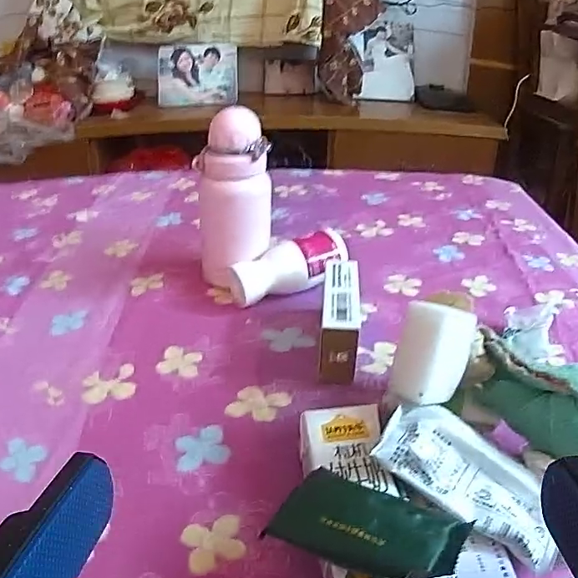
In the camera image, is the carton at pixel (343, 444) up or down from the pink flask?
Down.
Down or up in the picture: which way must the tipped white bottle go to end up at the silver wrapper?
Down.
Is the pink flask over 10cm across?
No.
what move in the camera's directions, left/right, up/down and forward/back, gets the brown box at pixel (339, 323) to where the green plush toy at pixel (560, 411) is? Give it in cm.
12.7cm to the right; 5.1cm down; 8.4cm back.
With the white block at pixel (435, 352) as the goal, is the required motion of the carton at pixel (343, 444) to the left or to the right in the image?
Right.
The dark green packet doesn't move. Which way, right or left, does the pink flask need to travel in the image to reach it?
Right.
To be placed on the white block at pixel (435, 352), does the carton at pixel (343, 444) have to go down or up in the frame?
Up.
